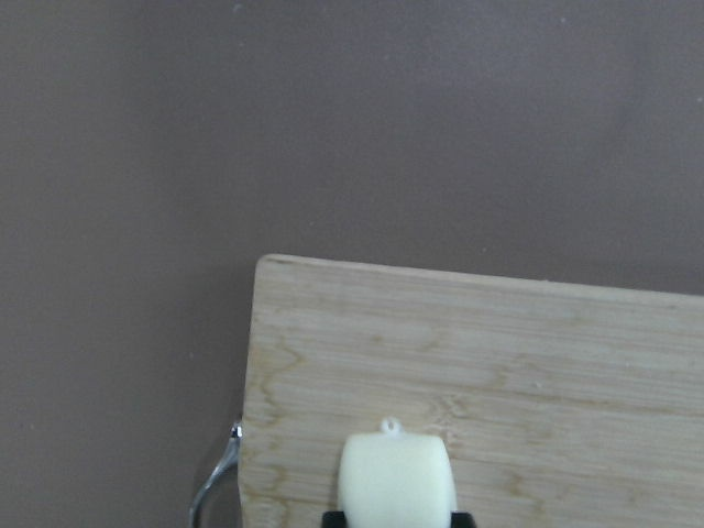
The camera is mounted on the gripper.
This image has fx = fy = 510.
Compute the depth of pixel (99,259) in camera coordinates. Roughly is fine. Don't use digits.
twenty centimetres
Find the distance between pixel (155,183) and the camera. Roughly is fine. Don't use digits.
twenty centimetres
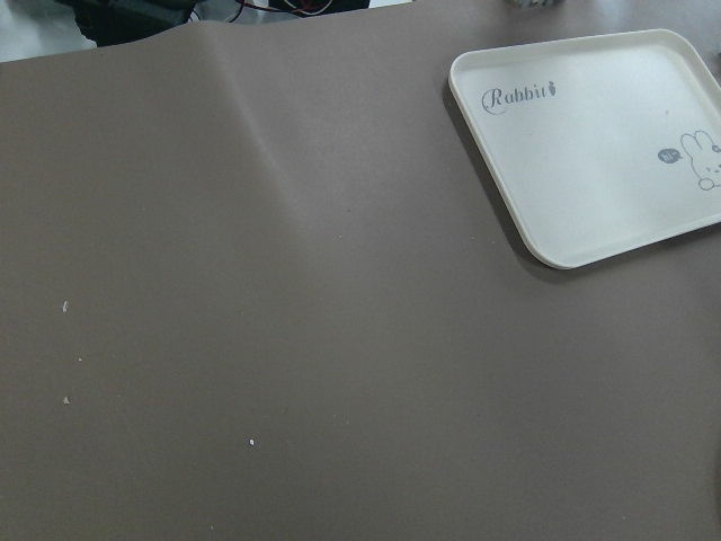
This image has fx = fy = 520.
Compute the depth of pixel (548,140) in camera coordinates. Roughly is fine. Don't use digits.
forty-eight centimetres
Find the distance between pixel (112,132) and the camera. Roughly is fine. Don't use digits.
thirty-nine centimetres
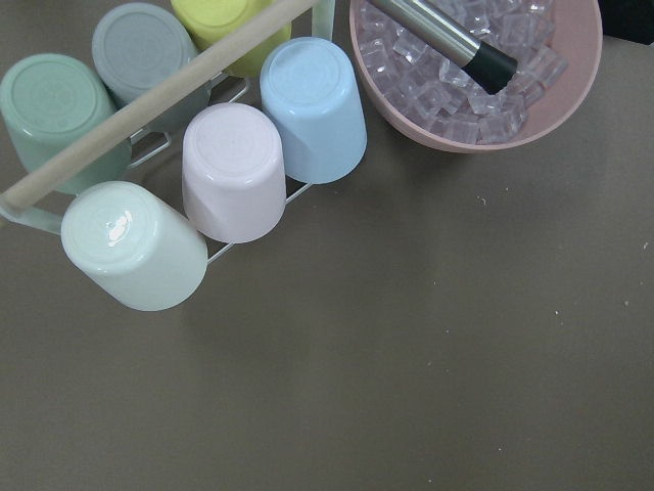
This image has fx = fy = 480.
Compute the depth of pixel (474,467) in camera coordinates. Roughly is fine. Don't use digits.
forty-three centimetres
Find the distance between pixel (329,318) and the camera. Roughly is fine. Don't use digits.
forty-three centimetres
